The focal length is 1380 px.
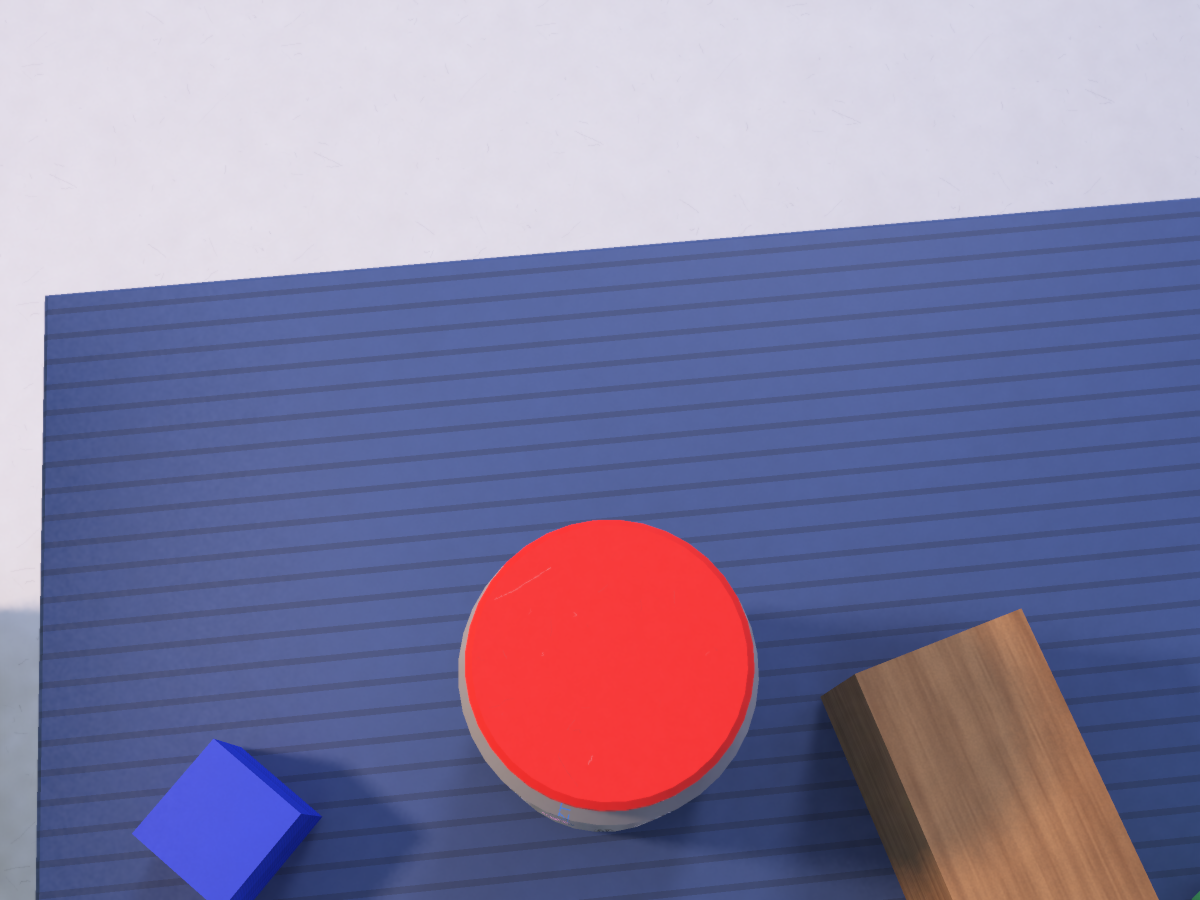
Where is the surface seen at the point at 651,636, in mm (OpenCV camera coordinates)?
(14, 49, 363)

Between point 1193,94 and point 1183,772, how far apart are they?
3.215 ft

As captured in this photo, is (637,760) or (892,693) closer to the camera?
(637,760)

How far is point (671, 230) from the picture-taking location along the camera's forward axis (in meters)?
1.251

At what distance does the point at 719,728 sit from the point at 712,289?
23.5 cm

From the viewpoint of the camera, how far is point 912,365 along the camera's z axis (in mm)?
540

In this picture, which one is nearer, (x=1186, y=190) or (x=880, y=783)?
(x=880, y=783)

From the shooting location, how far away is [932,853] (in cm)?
42.5

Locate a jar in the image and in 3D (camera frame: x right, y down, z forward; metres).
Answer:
[608, 674], at (0.002, 0.058, 0.360)

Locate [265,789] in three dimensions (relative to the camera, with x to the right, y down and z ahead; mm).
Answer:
(-110, 112, 454)

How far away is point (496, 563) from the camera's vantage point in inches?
20.32

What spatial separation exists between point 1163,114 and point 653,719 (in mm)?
1131

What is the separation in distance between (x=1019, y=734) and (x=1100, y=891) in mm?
52

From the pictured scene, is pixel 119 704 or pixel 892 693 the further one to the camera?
pixel 119 704

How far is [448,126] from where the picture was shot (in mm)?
1277

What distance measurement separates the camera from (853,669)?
19.95 inches

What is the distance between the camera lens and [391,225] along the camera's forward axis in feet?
4.097

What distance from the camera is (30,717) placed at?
44.20 inches
